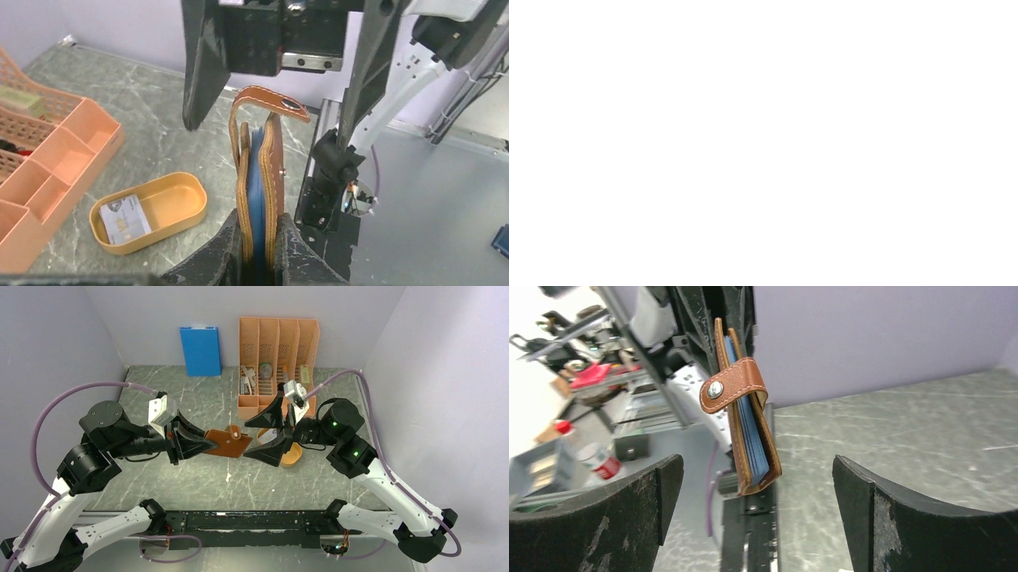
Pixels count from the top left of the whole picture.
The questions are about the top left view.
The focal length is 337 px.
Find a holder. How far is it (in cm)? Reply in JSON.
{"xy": [262, 175], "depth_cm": 12.5}
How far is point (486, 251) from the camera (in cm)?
68.5
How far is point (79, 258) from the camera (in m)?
0.544
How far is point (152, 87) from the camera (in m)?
0.817
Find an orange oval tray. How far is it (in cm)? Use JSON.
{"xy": [179, 200], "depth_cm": 63.3}
